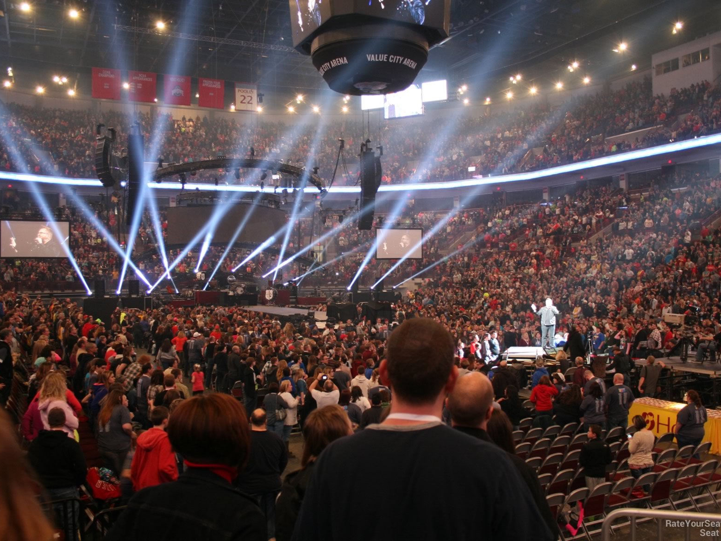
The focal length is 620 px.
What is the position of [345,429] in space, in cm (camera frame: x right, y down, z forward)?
(-9, 91, 355)

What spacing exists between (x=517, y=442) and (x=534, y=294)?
55.2 ft

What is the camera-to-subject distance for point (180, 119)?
41063 mm

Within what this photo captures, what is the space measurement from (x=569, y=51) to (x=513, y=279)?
14.2 metres

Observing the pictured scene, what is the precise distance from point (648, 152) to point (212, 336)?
21.4m

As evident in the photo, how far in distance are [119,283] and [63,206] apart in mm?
9814

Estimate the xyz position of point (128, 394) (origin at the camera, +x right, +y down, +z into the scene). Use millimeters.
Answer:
(-3132, 1678, 8296)

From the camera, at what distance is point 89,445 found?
669 cm

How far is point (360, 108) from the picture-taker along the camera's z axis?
4506 centimetres

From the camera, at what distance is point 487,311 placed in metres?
22.5

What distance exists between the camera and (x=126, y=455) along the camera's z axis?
6.12 meters

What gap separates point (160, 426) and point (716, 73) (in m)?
30.6

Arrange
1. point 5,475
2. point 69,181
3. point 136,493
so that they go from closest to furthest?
point 5,475 < point 136,493 < point 69,181

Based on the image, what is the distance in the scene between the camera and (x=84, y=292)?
2701 centimetres

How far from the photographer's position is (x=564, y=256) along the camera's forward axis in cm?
2775

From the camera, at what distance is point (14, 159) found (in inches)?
1233

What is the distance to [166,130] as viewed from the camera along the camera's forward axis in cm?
3859

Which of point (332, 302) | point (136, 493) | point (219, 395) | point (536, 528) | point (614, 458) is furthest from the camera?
point (332, 302)

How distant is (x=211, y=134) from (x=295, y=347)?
1208 inches

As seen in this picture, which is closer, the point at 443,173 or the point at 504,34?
the point at 504,34

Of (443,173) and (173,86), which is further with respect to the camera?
(443,173)

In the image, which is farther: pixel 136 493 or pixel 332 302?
pixel 332 302

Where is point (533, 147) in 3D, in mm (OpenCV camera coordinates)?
(10033, -7142, 35893)
